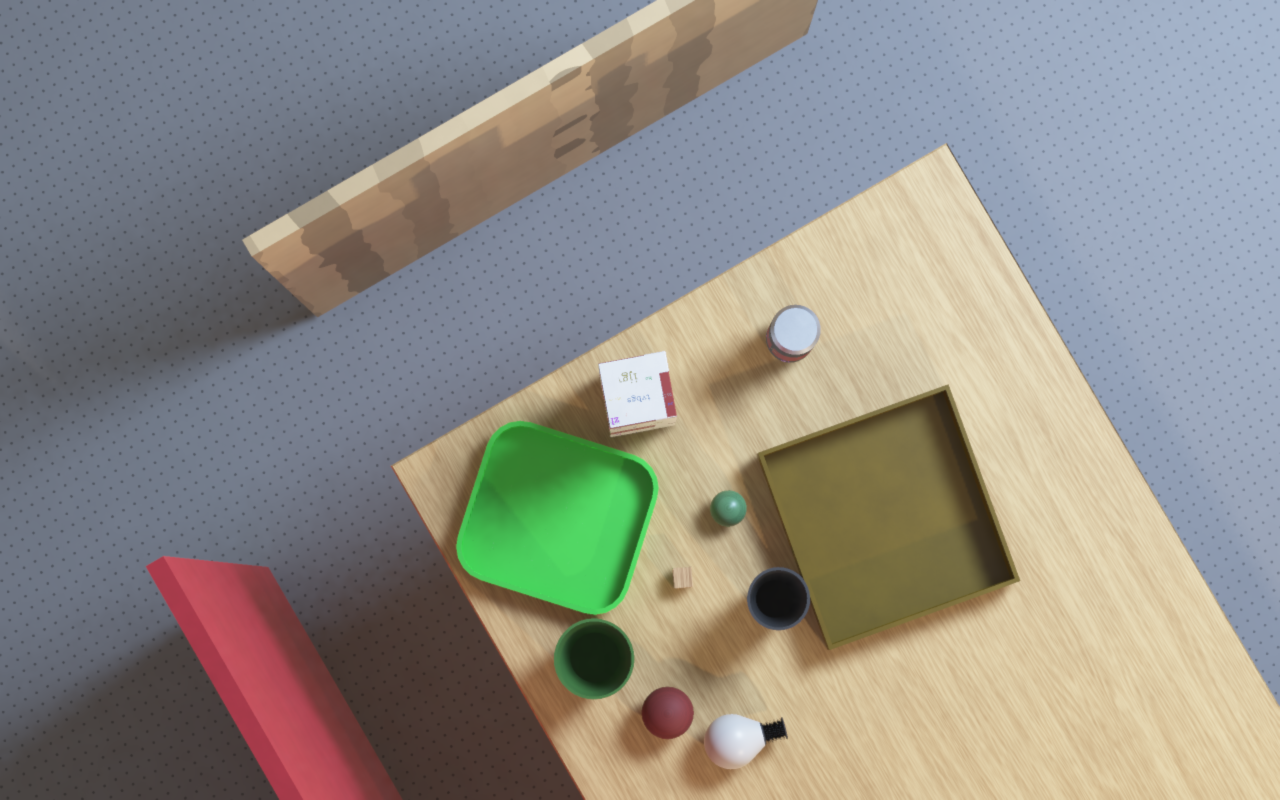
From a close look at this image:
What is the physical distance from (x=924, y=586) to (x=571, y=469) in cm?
40.5

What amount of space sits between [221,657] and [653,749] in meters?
0.583

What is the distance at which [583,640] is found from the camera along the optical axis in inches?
153.71

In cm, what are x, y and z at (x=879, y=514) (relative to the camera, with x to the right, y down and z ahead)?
(26.1, 12.5, 391.4)

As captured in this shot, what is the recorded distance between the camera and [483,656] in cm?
456.2

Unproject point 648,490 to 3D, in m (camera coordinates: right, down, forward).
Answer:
(0.009, 0.099, 3.915)

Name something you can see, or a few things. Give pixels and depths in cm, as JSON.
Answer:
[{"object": "cup", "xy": [594, 658], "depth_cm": 390.3}]

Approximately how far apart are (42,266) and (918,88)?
114.3cm

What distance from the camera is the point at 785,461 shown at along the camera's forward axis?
3917 millimetres

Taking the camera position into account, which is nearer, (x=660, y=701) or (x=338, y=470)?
(x=660, y=701)

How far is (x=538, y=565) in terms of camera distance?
3.910 m

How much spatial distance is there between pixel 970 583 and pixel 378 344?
1.003 metres

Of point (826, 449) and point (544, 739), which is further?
point (544, 739)

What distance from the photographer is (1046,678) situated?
3.908 m

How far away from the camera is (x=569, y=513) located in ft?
12.838

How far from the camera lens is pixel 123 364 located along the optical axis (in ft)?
15.029

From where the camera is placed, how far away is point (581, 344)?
4585mm
